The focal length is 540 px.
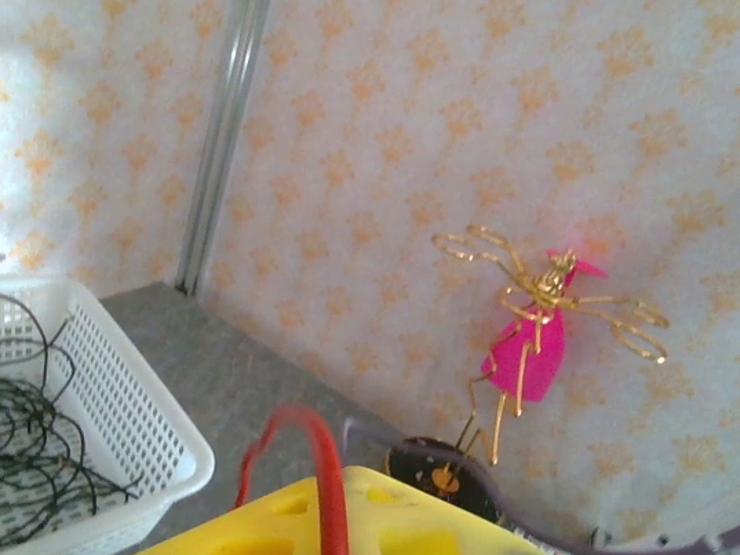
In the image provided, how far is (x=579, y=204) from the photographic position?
652 mm

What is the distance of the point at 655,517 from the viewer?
0.678 meters

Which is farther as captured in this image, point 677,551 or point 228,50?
point 228,50

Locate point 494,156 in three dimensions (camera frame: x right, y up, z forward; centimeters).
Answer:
(15.2, 14.8, 68.1)

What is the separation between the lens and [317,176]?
0.792 meters

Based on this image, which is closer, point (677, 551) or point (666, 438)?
point (677, 551)

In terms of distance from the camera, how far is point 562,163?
0.650 m

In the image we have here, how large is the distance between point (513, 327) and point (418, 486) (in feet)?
0.719

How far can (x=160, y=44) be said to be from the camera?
682 mm

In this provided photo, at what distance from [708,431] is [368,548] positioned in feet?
2.331

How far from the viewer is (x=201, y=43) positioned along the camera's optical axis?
738mm

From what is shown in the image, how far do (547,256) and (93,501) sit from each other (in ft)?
1.842

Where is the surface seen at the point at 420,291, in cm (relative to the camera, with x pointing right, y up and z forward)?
(7.0, -2.0, 76.0)

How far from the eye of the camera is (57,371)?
0.583 m

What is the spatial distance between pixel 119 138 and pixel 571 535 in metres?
0.796

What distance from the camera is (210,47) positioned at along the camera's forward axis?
0.754 m

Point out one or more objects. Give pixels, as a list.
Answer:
- red cable (319, 449)
